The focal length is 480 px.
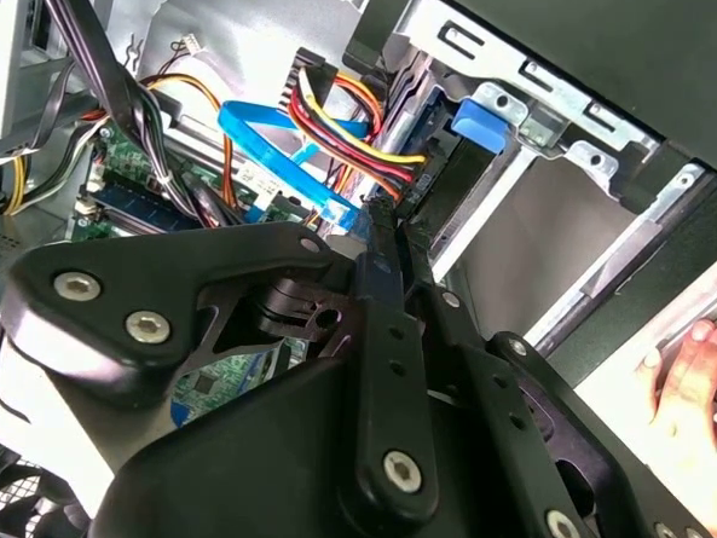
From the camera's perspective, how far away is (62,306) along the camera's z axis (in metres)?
0.07

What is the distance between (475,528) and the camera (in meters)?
0.07

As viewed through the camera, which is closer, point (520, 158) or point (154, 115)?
point (520, 158)

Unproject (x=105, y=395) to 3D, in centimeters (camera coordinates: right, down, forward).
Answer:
(-3.6, 1.8, 6.7)

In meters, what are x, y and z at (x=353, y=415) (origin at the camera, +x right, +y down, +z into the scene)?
(-0.001, 0.022, 0.072)

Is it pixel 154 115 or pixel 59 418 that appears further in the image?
pixel 154 115

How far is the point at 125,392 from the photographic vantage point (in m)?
0.07

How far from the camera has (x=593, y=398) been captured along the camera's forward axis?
1.364ft

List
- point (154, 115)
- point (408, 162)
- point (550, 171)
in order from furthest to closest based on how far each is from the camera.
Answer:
point (550, 171) → point (154, 115) → point (408, 162)

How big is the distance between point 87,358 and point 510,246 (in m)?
0.24

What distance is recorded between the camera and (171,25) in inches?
10.98

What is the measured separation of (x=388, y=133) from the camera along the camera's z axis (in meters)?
0.17

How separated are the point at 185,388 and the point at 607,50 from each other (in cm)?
39.4

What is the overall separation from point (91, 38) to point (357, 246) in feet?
0.42

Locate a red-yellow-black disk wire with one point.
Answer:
[348,133]

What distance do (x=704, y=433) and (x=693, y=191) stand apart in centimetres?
30.1

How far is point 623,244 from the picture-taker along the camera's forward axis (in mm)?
154

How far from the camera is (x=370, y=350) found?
84 mm
